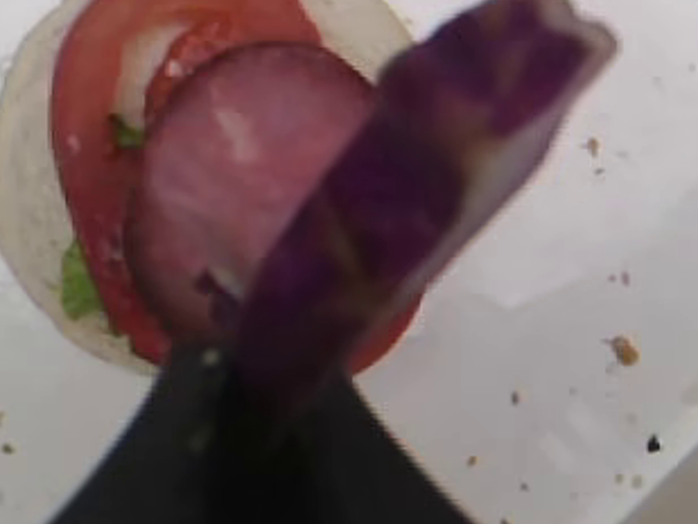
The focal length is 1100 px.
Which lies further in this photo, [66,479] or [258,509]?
[66,479]

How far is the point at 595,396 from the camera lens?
0.863ft

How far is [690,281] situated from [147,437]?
19.0 centimetres

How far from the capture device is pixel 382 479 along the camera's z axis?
0.09 meters

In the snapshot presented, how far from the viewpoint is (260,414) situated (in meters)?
0.11

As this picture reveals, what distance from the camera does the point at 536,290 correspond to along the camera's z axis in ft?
0.84

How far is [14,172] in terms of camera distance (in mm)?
220

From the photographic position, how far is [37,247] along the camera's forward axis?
8.80 inches

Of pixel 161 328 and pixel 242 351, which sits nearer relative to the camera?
pixel 242 351

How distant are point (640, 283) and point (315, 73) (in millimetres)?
98

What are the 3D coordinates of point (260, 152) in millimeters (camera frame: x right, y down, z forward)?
(-16, -20, 205)

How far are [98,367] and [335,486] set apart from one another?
0.17 m

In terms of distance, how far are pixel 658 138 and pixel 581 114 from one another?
18 millimetres

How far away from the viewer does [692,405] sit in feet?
0.88

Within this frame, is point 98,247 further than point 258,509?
Yes

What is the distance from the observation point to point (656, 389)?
26.5cm

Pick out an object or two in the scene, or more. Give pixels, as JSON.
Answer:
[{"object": "cabbage", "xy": [409, 186]}]

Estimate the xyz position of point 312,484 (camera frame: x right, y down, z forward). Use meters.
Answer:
(-0.003, 0.017, 0.089)
